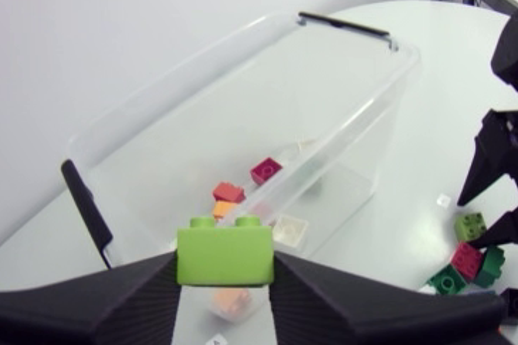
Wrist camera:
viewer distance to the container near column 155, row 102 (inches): 11.6
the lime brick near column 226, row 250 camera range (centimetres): 10.1
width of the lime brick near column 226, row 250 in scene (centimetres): 2.0
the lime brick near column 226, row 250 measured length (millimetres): 32
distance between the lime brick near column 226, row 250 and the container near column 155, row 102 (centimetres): 22.5
